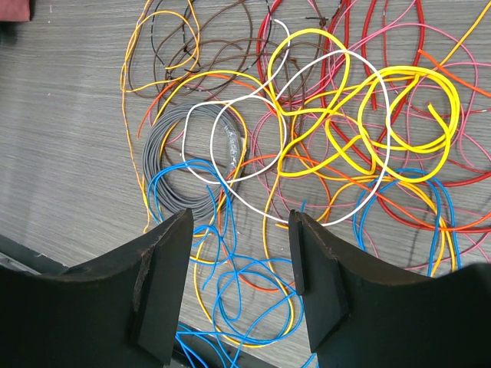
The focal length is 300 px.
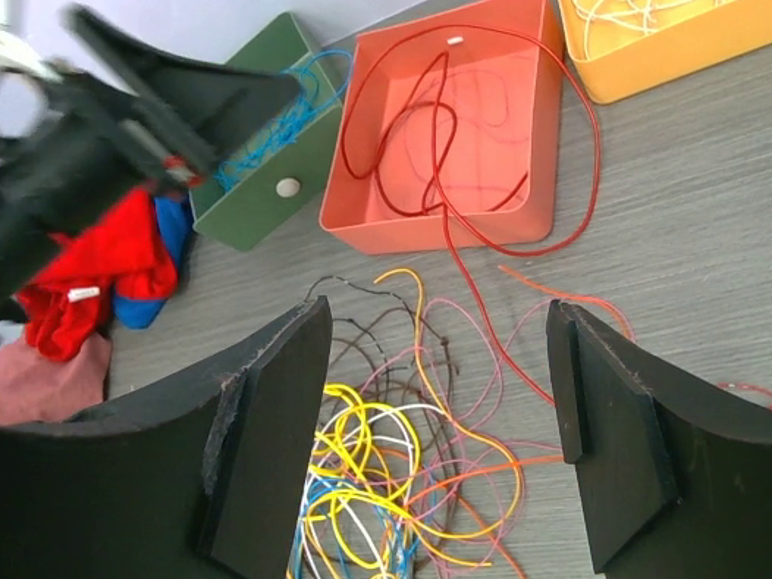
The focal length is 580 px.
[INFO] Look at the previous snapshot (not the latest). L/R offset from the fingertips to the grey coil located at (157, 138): Left: 93 mm
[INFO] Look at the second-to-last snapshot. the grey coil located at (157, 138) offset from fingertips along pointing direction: 160 mm
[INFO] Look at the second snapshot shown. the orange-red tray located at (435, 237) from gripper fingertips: 313 mm
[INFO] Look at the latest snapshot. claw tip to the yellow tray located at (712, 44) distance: 362 mm
